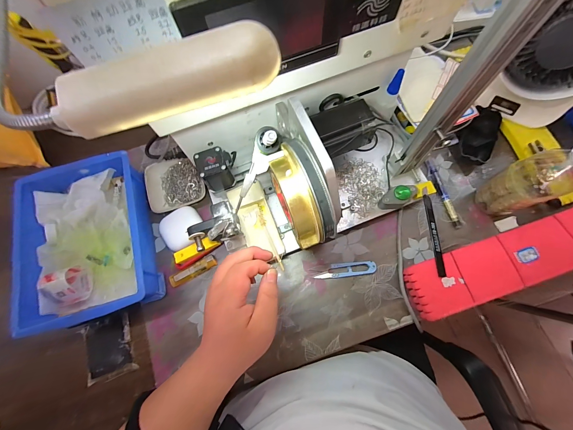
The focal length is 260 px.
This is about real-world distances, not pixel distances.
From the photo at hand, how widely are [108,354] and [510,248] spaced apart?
0.63 meters

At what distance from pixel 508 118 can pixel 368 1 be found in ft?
1.34

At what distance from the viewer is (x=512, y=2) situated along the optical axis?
197 mm

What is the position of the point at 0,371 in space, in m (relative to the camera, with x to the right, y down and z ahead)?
(-0.449, 0.246, 0.415)

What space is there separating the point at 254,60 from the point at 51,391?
1.826 feet

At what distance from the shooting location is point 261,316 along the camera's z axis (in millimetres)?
251

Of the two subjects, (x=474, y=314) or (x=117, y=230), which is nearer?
(x=117, y=230)

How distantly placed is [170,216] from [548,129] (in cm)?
67.9

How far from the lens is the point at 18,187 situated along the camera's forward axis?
0.40 m

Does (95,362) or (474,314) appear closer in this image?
(95,362)

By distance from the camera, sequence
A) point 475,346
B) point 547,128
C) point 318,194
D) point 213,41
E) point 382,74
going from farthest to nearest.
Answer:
point 475,346, point 547,128, point 382,74, point 318,194, point 213,41

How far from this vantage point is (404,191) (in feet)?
1.31

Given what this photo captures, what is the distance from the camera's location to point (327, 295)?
0.42m

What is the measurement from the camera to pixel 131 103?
9.6 centimetres

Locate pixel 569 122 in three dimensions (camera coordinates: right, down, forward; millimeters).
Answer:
(493, -161, 462)

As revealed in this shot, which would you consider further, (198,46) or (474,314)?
(474,314)

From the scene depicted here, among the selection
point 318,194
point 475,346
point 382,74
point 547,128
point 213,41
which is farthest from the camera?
point 475,346

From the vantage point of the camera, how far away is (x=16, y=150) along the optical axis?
0.49 meters

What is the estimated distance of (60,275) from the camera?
1.272 feet

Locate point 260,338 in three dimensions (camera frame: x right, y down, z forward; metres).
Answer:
(-0.025, 0.118, 0.251)

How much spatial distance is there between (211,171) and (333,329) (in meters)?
0.29

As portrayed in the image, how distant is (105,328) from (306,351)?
1.029 ft

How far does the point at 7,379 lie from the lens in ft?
1.34
